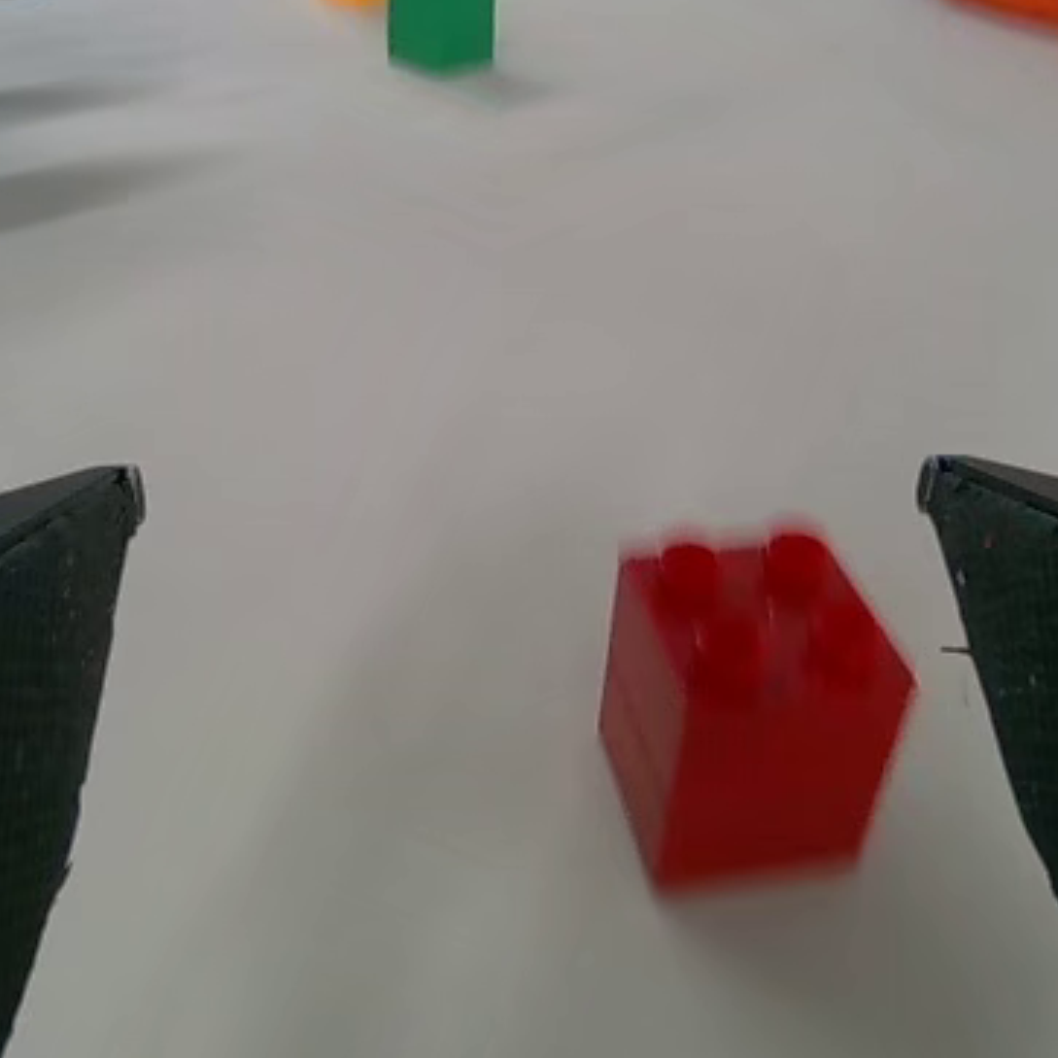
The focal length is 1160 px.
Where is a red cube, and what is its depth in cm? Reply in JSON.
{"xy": [756, 683], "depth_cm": 14.2}
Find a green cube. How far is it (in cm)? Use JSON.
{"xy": [438, 21], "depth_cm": 45.2}
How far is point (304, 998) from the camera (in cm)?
14.2
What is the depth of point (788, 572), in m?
0.157
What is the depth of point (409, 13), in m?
0.457
